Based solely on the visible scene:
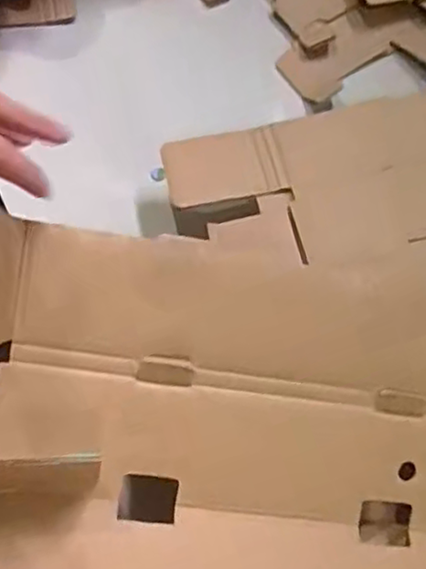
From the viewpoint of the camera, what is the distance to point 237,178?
2.151ft

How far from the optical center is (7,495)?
418 millimetres

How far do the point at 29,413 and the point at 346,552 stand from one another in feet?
0.798

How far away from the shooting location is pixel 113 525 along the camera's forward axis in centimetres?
43.5

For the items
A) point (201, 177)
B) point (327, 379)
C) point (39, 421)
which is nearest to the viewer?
point (39, 421)

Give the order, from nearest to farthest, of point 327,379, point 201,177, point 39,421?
point 39,421 < point 327,379 < point 201,177

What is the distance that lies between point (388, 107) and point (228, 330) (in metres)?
0.351

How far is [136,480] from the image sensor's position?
449 millimetres

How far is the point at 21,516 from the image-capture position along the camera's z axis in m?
0.417

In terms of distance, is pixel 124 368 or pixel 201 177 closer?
pixel 124 368

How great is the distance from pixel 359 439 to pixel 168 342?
0.156 meters

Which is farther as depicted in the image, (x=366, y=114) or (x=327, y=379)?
(x=366, y=114)

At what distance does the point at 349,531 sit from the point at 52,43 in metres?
0.623

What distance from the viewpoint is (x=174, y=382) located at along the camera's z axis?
45.7 cm

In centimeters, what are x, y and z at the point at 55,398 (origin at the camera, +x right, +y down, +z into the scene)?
(-10.5, 7.7, 43.7)

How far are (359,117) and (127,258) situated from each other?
343 millimetres

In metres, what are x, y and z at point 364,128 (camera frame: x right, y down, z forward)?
(0.146, -0.148, 0.677)

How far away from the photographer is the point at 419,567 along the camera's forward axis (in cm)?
47.5

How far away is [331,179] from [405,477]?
0.294 m

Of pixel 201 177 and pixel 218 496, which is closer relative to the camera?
pixel 218 496

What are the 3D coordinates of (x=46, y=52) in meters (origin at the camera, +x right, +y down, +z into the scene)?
(-0.192, -0.261, 0.785)

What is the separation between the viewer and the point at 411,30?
85.0 centimetres

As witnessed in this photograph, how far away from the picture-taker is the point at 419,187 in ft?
2.150
